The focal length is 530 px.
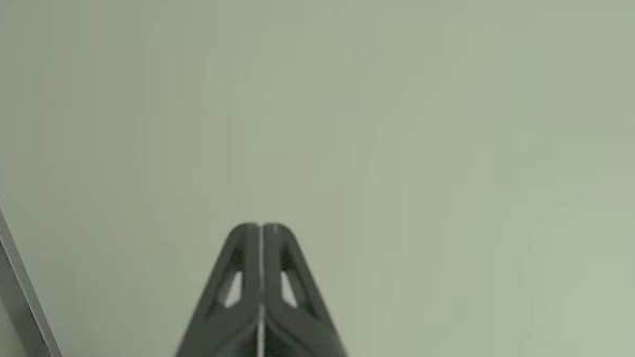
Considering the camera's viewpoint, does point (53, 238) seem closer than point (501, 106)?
No

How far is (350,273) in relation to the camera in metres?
0.741

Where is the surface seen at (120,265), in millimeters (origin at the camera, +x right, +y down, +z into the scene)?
(-286, 127, 729)

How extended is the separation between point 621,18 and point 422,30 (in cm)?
19.0

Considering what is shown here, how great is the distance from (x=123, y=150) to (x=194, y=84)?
0.132m

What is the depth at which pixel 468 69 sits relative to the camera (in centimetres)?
58.9

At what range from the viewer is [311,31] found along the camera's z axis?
0.570m

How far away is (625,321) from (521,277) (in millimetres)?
172

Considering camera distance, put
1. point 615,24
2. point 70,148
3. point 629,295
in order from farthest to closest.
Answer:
point 629,295 → point 70,148 → point 615,24

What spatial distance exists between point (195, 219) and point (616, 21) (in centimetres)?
51.8

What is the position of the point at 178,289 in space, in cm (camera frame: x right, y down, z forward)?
(-20.6, 16.7, 75.3)

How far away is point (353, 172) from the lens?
25.89 inches

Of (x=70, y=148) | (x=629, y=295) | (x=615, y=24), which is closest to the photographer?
(x=615, y=24)

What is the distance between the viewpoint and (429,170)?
0.656 m

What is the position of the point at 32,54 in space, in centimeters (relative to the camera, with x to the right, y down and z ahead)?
(-32.6, -14.6, 57.0)

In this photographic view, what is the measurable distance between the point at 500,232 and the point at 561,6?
27.8 cm

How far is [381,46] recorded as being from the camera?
578 millimetres

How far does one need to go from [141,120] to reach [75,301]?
34.5 cm

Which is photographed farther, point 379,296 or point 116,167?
point 379,296

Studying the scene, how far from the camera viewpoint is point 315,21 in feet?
1.852

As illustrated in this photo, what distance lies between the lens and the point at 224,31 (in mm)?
567

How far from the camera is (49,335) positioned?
31.47 inches

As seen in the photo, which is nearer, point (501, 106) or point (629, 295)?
point (501, 106)
